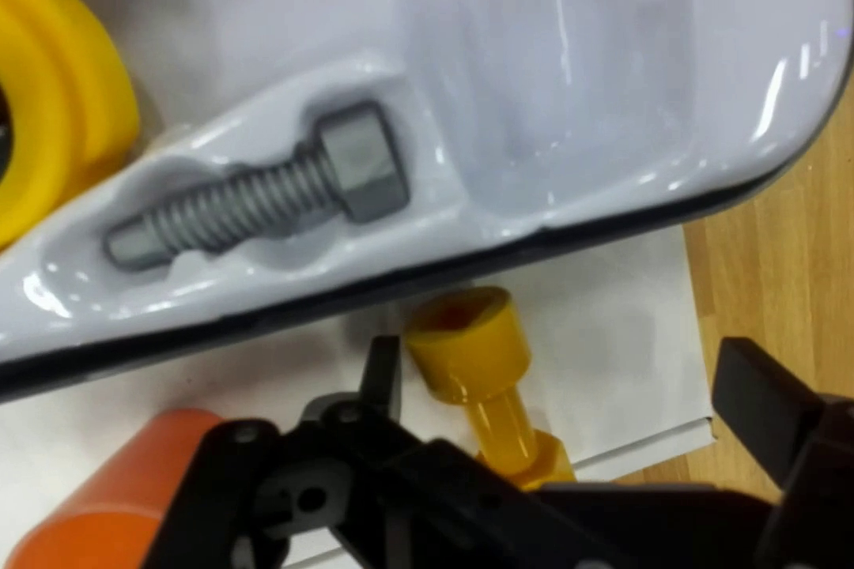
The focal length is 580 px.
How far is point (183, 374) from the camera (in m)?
0.16
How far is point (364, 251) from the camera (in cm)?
10.2
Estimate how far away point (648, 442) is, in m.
0.18
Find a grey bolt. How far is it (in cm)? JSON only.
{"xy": [262, 198], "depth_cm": 10.0}
